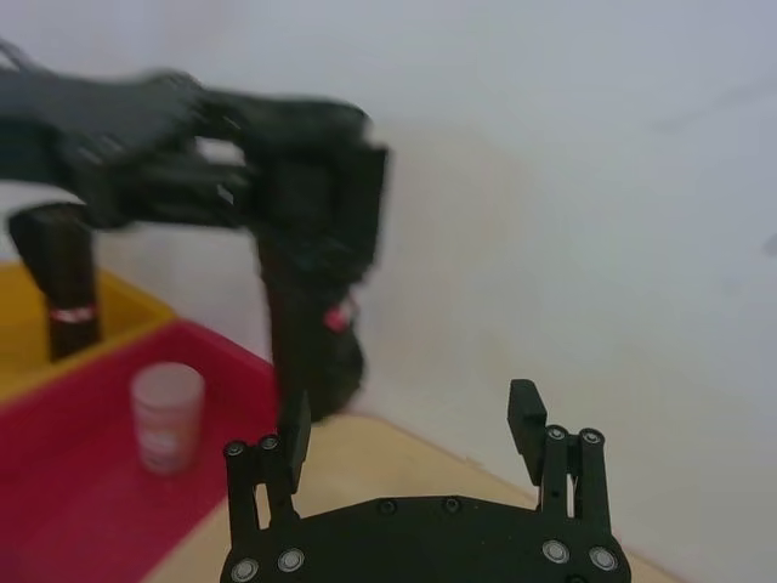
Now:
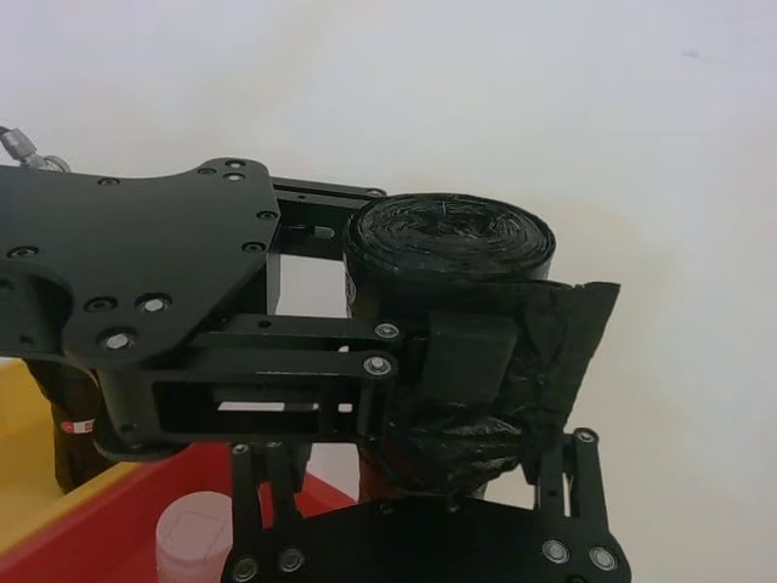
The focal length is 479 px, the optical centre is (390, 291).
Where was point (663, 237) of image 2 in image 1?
[520, 150]
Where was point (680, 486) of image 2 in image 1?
[535, 349]
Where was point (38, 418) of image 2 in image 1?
[32, 316]
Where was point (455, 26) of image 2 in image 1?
out of view
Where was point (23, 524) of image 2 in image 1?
[28, 379]
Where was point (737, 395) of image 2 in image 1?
[572, 275]
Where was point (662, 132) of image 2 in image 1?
[517, 66]
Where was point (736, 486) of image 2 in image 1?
[572, 346]
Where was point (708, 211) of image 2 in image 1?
[549, 130]
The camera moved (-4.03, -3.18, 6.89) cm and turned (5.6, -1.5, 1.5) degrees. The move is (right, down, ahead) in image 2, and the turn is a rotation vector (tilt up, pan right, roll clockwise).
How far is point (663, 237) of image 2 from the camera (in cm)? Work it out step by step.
Same point in image 1: (520, 150)
Lens distortion: small
Without the rotation = (520, 150) rotated by (-5.6, 1.5, -1.5) degrees = (527, 195)
Shift in x = 527 - 663 = -136 px
Pixels from centre = 527 - 390 = 137 px
Depth = (focal length * move right - pixels from centre * move ahead) / shift = (479 * (-4.03) - 137 * 6.89) / (-136) = (-1930.37 - 943.93) / (-136) = -2874.3 / (-136) = 21.1 cm
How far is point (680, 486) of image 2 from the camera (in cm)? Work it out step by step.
Same point in image 1: (535, 349)
Lens distortion: small
Without the rotation = (535, 349) rotated by (-5.6, 1.5, -1.5) degrees = (553, 394)
Shift in x = 553 - 680 = -127 px
Pixels from centre = 553 - 390 = 163 px
Depth = (focal length * move right - pixels from centre * move ahead) / shift = (479 * (-4.03) - 163 * 6.89) / (-127) = (-1930.37 - 1123.07) / (-127) = -3053.44 / (-127) = 24.0 cm
